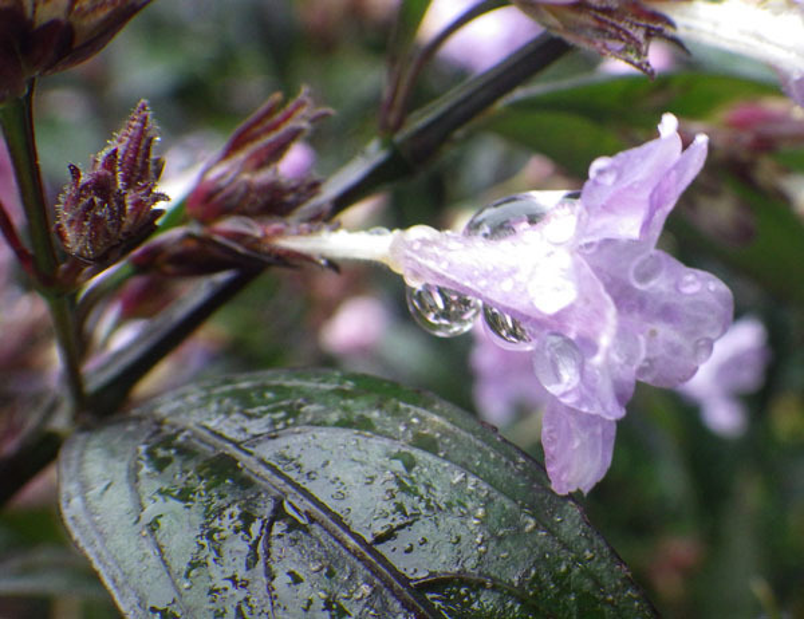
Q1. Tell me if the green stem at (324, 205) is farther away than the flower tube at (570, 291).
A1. Yep

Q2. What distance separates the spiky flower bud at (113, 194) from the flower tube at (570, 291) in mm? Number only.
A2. 32

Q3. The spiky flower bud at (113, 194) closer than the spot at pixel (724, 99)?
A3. Yep

